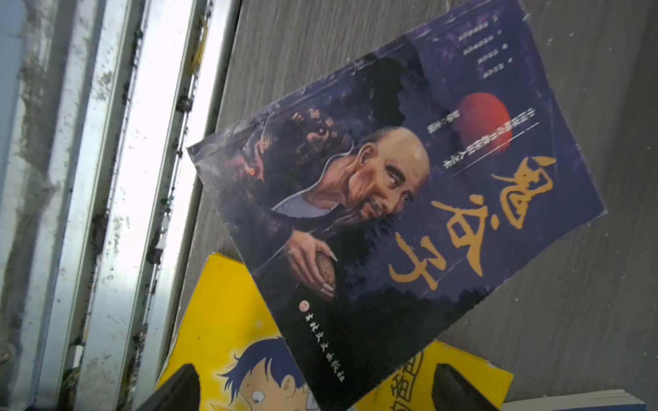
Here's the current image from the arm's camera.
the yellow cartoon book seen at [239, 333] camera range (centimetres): 14.7
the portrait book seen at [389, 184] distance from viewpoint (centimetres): 15.9
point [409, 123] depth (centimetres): 16.3
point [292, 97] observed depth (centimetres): 15.1
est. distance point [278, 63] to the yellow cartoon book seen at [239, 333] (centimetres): 14.4
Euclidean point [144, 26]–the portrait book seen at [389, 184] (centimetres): 15.2
